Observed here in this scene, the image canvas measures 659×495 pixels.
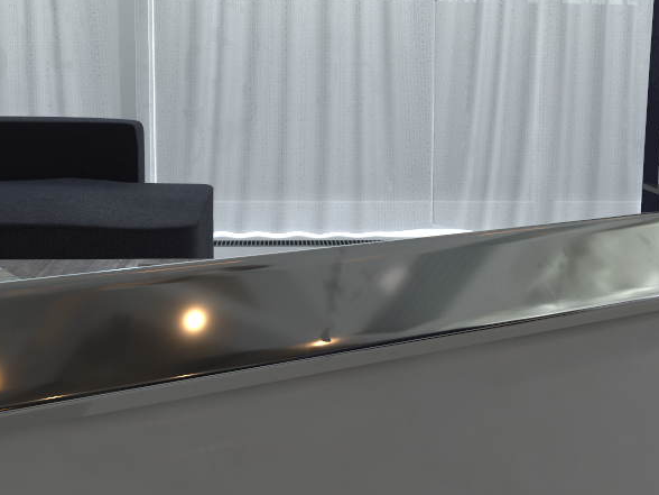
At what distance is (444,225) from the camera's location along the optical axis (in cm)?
408

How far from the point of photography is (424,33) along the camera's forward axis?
12.9 feet

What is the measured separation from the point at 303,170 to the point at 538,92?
3.34 ft

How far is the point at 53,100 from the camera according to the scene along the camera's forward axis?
397 centimetres

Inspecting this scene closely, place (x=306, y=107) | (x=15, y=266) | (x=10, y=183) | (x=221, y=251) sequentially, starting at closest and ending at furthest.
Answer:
(x=15, y=266)
(x=10, y=183)
(x=221, y=251)
(x=306, y=107)

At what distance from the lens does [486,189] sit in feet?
13.3

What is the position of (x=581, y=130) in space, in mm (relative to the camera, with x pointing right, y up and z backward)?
(1042, 482, -4043)

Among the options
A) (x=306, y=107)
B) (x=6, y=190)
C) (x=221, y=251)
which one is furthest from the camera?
(x=306, y=107)

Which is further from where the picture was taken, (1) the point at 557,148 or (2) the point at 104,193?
(1) the point at 557,148

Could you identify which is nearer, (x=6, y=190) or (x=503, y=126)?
(x=6, y=190)

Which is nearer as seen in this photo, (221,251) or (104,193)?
(104,193)

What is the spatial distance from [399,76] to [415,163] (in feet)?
1.17

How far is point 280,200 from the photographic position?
4003 mm

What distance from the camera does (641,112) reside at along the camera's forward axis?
4.07 meters

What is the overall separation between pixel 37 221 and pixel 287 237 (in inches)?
61.9

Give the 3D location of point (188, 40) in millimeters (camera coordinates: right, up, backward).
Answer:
(-550, 807, -3853)

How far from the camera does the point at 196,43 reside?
3849 mm

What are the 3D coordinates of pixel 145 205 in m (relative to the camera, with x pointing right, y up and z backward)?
(-0.53, 0.12, -2.87)

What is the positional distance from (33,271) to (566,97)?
9.05ft

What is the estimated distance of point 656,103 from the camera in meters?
4.03

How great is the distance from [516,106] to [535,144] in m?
0.18

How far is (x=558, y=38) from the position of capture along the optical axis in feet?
13.0

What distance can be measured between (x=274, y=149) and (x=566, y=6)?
1.32 meters
